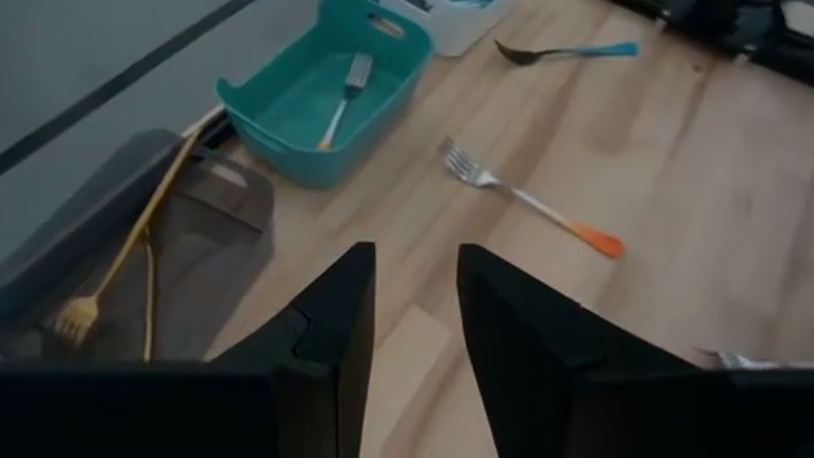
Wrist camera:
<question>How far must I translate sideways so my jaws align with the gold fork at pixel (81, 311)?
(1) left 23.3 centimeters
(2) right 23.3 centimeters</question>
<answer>(1) left 23.3 centimeters</answer>
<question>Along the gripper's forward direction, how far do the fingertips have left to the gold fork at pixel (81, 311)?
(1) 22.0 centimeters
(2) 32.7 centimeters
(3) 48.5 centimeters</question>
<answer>(1) 22.0 centimeters</answer>
